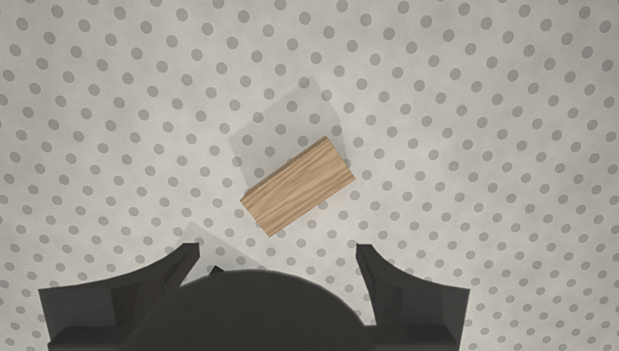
The gripper, to aim squarely at the surface at (352,13), must move in the image up.
Relative to my fingers, the surface at (352,13) is on my right.
In the gripper frame, the vertical correction needed to align with the surface at (74,151) is 1.1 in up.
Distance from the fingertips to the block seen at (297,186): 3.7 in.
From the hand's current position, the surface at (617,229) is to the right.
